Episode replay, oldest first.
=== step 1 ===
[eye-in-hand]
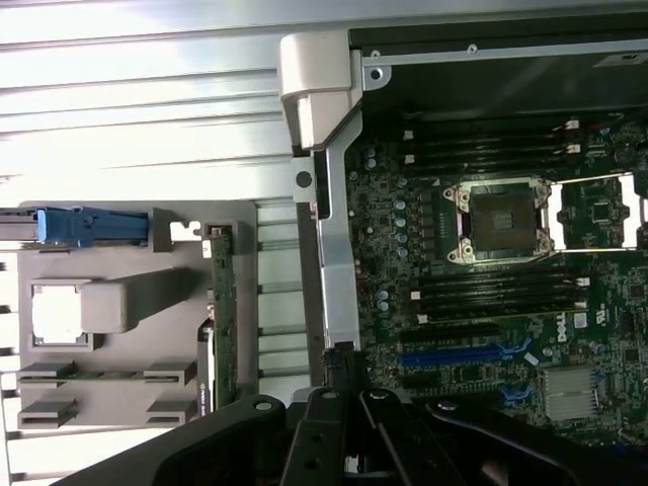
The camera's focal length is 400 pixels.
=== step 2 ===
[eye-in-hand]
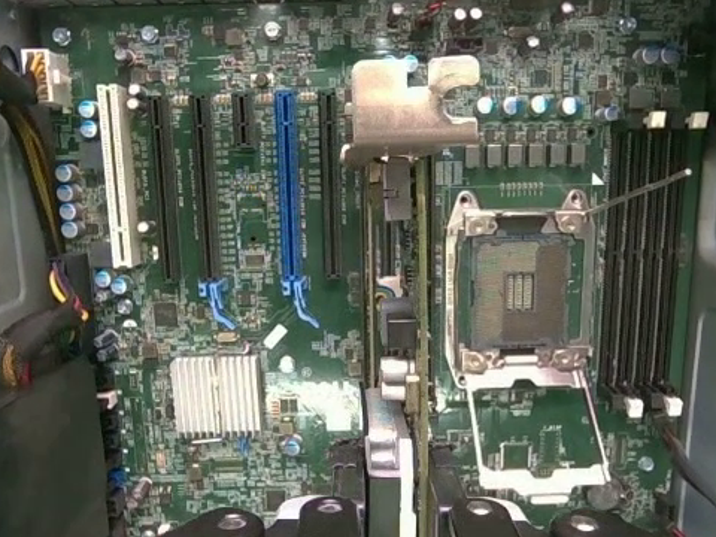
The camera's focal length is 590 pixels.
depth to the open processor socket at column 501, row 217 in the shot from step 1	13.8 in
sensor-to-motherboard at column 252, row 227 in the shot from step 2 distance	11.6 in
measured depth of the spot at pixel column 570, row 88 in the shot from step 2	11.4 in
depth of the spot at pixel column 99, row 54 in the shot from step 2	11.1 in
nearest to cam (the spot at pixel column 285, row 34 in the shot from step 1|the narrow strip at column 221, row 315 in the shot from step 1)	The narrow strip at column 221, row 315 in the shot from step 1
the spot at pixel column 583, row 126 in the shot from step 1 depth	13.4 in
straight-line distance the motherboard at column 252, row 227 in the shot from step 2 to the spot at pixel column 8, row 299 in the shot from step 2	4.5 in
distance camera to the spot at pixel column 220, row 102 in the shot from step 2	11.3 in
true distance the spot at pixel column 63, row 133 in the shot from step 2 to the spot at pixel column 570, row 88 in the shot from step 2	9.8 in
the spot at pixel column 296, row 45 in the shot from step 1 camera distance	7.9 in
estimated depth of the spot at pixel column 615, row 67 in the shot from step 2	11.3 in
